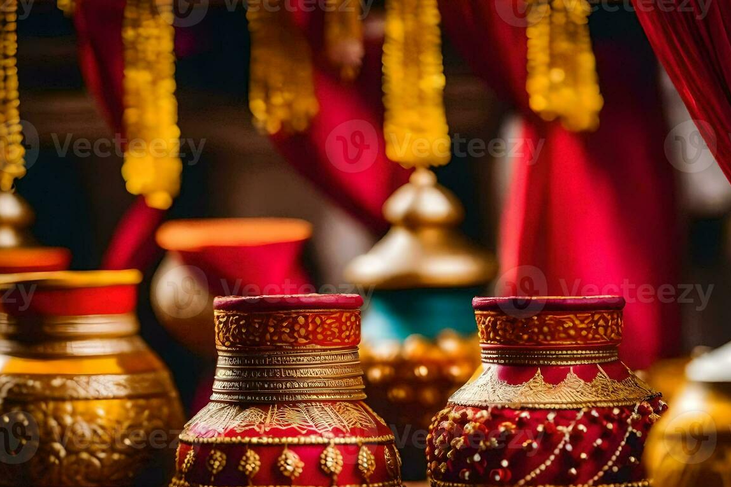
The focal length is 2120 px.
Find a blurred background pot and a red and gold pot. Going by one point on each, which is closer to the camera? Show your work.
Blurred background pot: at (419, 310), depth ≈ 175.8 cm
Red and gold pot: at (72, 405), depth ≈ 146.5 cm
Depths: 146.5 < 175.8
Answer: red and gold pot
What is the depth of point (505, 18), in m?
1.740
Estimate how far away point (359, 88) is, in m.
1.900
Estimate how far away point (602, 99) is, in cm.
175.7
